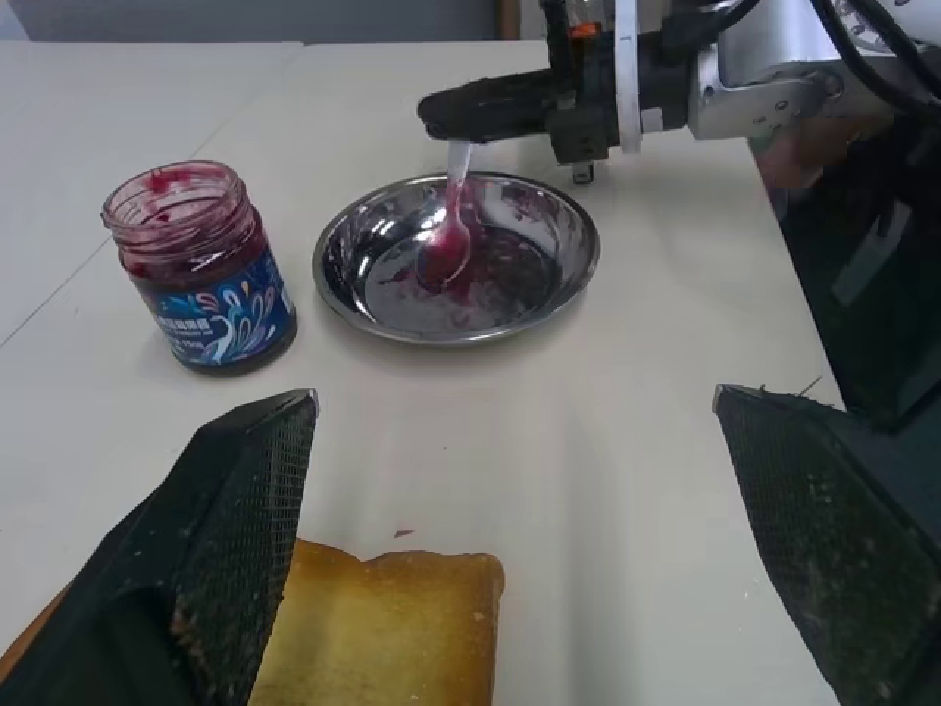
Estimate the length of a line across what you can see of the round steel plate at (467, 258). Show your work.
True size ≈ 13.6 cm
Edges: (313, 258), (597, 258)
Size in pixels = 597 − 313 = 284 px
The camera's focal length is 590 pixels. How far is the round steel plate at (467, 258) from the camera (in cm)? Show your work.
Depth = focal length × true size ÷ size in pixels = 590 × 13.6 ÷ 284 = 28.3 cm
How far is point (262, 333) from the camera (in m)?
0.252
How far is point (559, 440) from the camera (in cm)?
22.9
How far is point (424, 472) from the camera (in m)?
0.222
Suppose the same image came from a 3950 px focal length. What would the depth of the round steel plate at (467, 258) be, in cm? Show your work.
Depth = focal length × true size ÷ size in pixels = 3950 × 13.6 ÷ 284 = 189.2 cm
